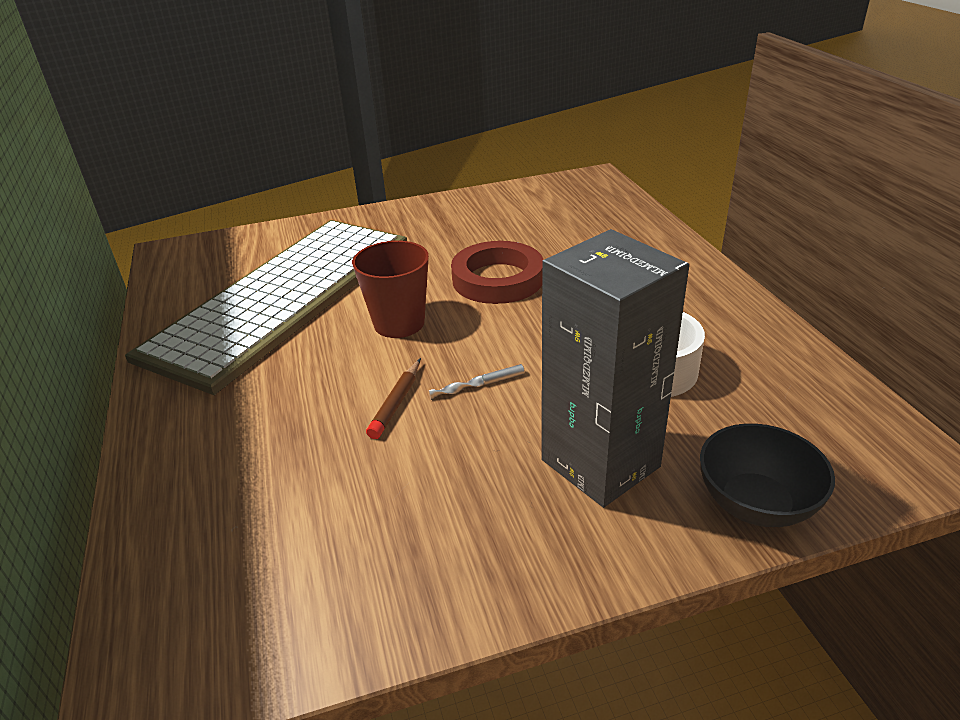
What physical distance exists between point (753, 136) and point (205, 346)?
3.074 ft

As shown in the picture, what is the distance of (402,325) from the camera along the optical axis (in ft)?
2.633

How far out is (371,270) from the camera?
2.692 feet

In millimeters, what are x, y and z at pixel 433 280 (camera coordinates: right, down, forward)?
(-58, -99, 912)

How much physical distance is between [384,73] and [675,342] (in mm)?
2968

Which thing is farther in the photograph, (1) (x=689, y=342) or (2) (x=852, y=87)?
(2) (x=852, y=87)

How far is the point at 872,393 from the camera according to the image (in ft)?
2.301

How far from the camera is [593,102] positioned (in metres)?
3.903

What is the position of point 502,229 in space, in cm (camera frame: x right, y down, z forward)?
(3.1, -18.2, 101.6)

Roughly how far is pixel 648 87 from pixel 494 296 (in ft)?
11.933

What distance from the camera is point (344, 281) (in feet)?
2.929

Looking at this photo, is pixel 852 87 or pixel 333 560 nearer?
pixel 333 560

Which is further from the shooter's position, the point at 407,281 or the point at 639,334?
the point at 407,281

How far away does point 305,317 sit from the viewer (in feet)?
2.755

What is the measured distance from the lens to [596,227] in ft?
3.305

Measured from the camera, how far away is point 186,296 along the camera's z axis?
90.9 centimetres

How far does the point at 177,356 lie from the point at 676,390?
518 mm
